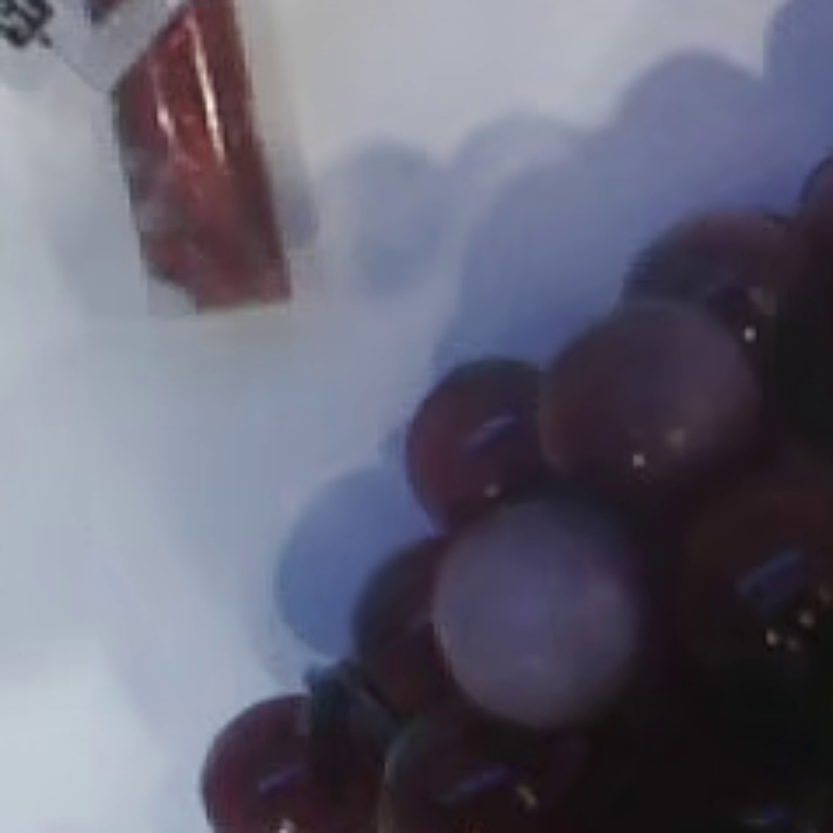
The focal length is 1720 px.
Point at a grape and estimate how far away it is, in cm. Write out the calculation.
Location: (544, 593)
Opposite edges: (520, 507), (564, 726)
Size in the image = √((564 − 520)² + (726 − 507)²) = 223 px
Actual size ≈ 1.7 cm
Depth = focal length × actual size ÷ size in the image = 1720 × 1.7 ÷ 223 = 13.1 cm
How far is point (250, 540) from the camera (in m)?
0.187
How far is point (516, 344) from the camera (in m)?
0.187
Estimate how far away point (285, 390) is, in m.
0.184
